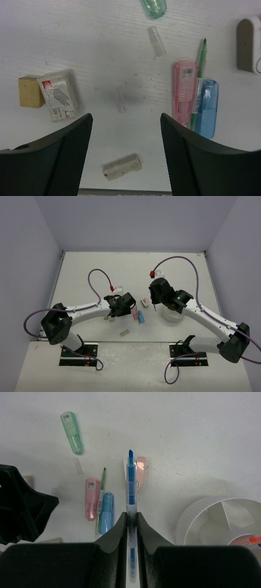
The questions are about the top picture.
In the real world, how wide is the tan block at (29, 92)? 2.4 centimetres.
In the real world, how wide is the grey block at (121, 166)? 2.2 centimetres.
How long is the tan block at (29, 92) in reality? 3.6 centimetres.
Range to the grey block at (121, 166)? 22.5 centimetres.
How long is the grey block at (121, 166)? 5.5 centimetres.
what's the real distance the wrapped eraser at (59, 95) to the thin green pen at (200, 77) 16.5 centimetres.
